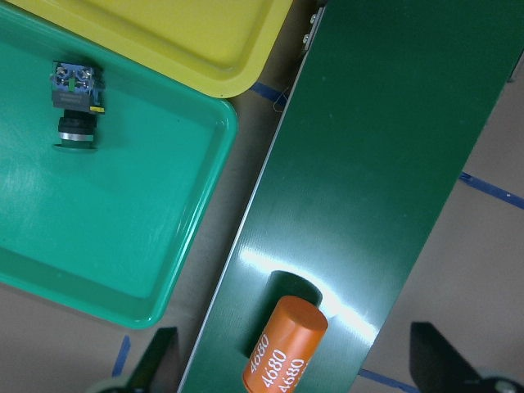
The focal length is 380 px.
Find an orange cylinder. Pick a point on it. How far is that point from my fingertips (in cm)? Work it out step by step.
Where the fingertips would meet: pixel (292, 336), depth: about 16.0 cm
Orange cylinder: pixel (293, 332), depth: about 29.8 cm
Forward = object depth - fingertip depth = 29.8 - 16.0 = 13.8 cm
Right of the fingertips: about 1.0 cm
Down from the fingertips: about 4.9 cm
Total distance = sqrt(forward^2 + right^2 + down^2) = sqrt(13.8^2 + 1.0^2 + 4.9^2) = 14.7 cm
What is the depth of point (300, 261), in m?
0.323
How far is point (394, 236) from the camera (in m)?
0.316
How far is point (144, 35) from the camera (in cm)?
33.1
